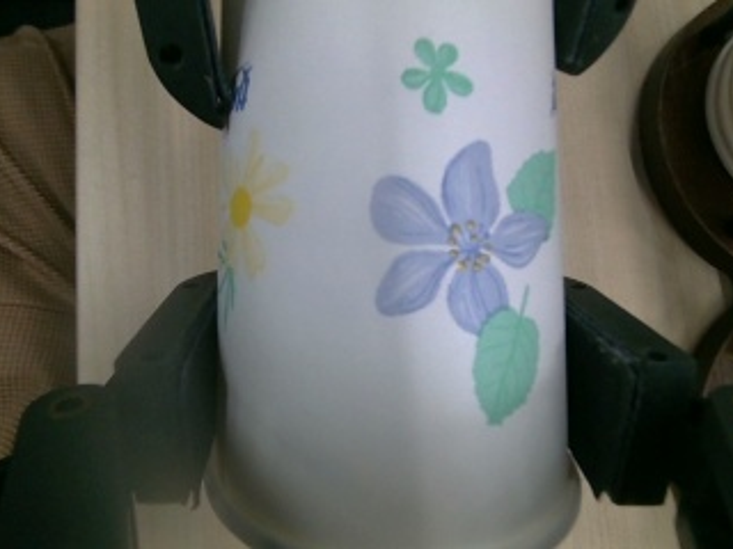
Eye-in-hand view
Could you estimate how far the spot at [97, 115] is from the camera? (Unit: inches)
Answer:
About 6.1 in
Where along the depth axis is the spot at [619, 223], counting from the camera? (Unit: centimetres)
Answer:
About 17.0 cm
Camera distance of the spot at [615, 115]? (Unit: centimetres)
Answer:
About 17.5 cm
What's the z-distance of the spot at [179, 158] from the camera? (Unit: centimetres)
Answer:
About 15.5 cm
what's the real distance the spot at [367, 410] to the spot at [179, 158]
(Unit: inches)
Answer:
About 5.1 in
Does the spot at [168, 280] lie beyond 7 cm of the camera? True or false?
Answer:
True
